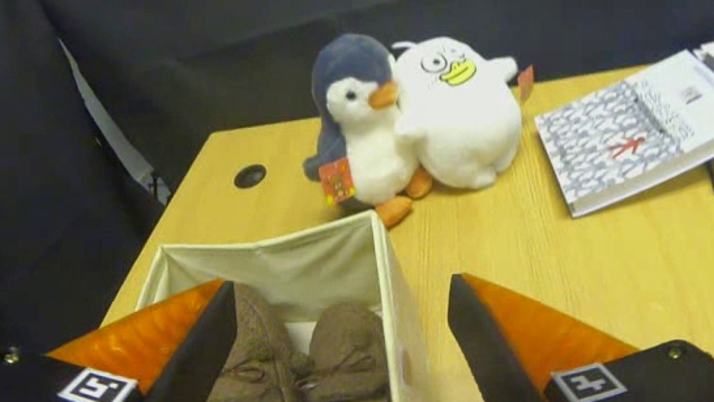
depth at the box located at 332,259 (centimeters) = 34
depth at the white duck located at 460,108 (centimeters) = 45
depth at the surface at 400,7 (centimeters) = 68
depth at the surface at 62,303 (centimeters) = 74
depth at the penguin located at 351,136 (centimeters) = 46
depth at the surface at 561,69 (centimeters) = 74
